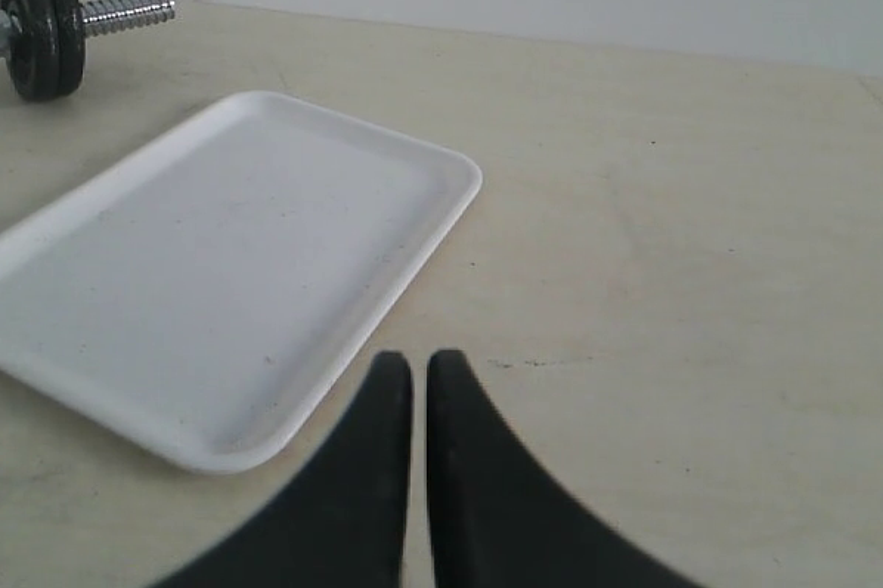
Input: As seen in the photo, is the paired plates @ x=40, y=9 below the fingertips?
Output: No.
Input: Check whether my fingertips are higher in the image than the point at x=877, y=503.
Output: Yes.
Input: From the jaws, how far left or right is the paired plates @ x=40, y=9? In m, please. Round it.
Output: Estimate: 0.23 m to the left.
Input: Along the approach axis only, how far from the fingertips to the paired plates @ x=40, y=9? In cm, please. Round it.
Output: 37 cm along the approach axis.
